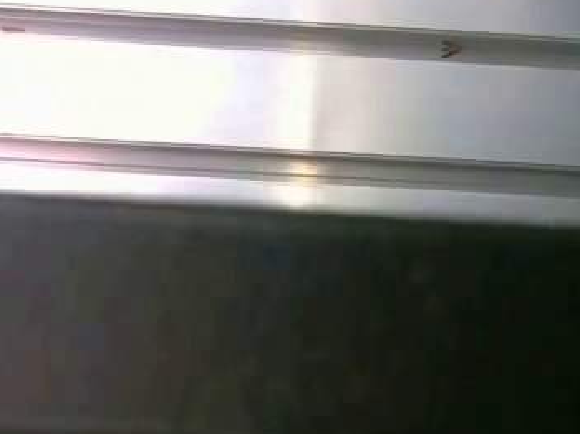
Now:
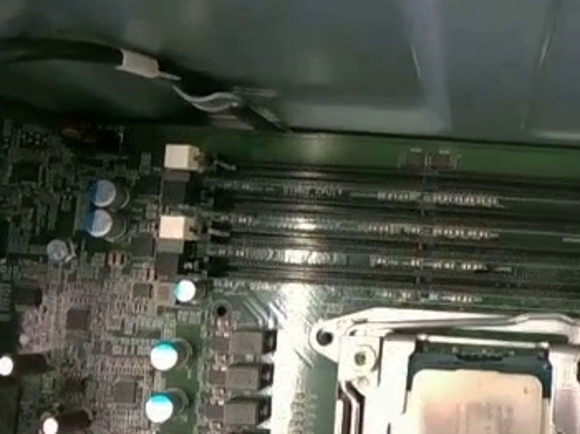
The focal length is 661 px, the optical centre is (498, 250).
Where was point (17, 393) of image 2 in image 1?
out of view
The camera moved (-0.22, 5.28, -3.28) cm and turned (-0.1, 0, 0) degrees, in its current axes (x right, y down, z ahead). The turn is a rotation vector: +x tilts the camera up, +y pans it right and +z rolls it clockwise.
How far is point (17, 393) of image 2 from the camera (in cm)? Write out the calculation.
Match in image 1: out of view, so can't triangulate
Depth by eye ~ 19.3 cm
